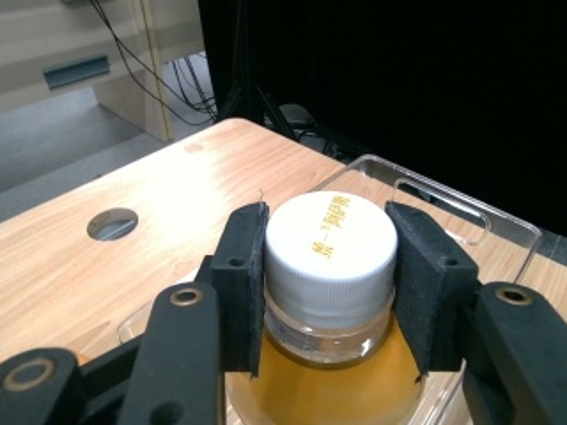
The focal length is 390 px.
Operator: What's the distance from my viewpoint to the point at (415,294)? Use centimetres. No need to be exact.
Robot: 8 cm
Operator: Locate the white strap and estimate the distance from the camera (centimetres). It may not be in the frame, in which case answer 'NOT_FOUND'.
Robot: NOT_FOUND
Operator: At which pixel can you see a white cap, and how far away, in centimetres? It may not be in the frame, in which case answer 'NOT_FOUND'.
Robot: (332,241), 9 cm
Operator: Tell me how far into the scene the point at (15,225) sits, measured from the camera. Use centimetres. No need to be exact.
Robot: 39 cm
